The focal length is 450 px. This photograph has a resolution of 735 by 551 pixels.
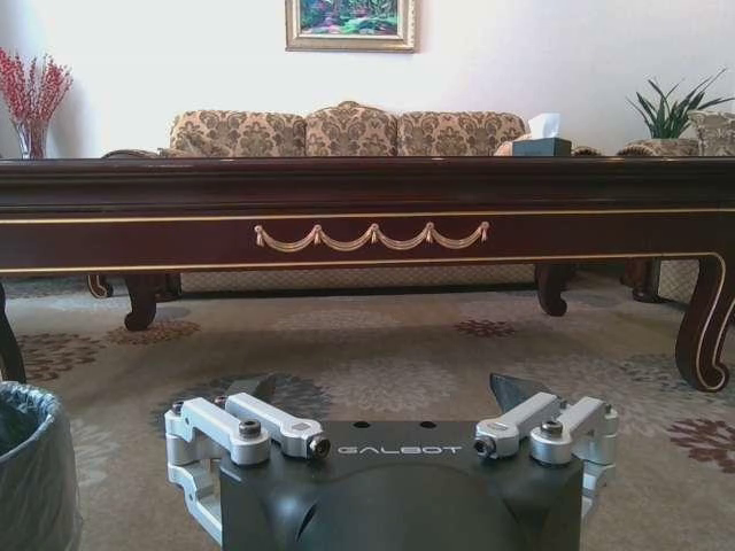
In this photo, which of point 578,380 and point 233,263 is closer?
point 233,263

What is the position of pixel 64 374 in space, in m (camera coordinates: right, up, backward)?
(-0.765, -0.250, -1.148)

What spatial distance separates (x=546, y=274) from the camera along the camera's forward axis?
1.66 m

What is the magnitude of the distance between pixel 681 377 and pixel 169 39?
9.829 ft

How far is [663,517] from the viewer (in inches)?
23.75

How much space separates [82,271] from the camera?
2.723ft

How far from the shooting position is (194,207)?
83.2 cm

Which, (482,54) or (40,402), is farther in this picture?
(482,54)

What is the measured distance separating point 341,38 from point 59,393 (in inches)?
98.46

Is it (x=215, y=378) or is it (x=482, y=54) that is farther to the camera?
(x=482, y=54)

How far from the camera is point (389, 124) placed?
2.60 m

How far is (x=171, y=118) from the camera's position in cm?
273.9

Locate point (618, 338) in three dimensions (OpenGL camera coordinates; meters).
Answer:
(0.798, -0.187, -1.389)

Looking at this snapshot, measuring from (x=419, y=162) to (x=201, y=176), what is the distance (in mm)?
394

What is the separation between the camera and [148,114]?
272.4cm

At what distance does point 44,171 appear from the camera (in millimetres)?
773

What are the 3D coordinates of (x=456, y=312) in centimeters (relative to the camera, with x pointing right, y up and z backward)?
(36.5, -13.4, -174.1)

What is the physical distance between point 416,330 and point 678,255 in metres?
0.79

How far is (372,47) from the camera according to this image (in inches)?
108.61

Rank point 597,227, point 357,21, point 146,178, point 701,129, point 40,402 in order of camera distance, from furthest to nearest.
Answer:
point 357,21
point 701,129
point 597,227
point 146,178
point 40,402

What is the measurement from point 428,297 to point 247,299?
0.82 meters

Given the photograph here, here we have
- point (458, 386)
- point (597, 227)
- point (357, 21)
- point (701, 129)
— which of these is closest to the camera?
point (597, 227)

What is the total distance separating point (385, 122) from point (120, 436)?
86.87 inches
